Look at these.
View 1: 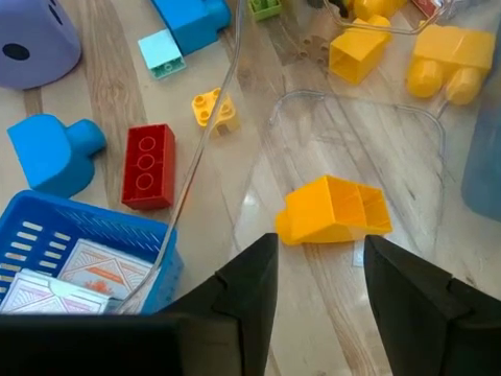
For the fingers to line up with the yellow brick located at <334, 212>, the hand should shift 1.5cm to the right.
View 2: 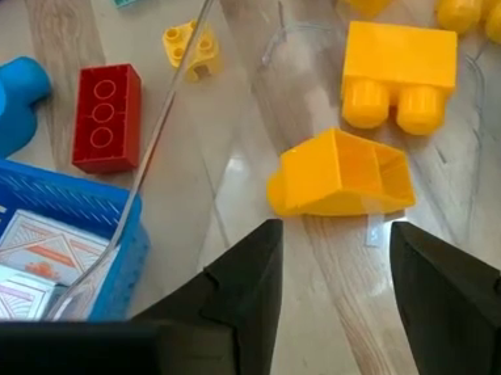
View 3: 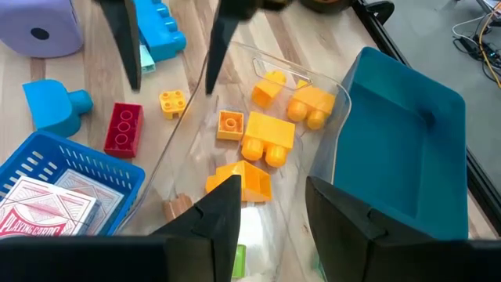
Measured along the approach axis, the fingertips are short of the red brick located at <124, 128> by 19.7cm.
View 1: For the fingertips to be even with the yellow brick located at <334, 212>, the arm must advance 8.6cm.
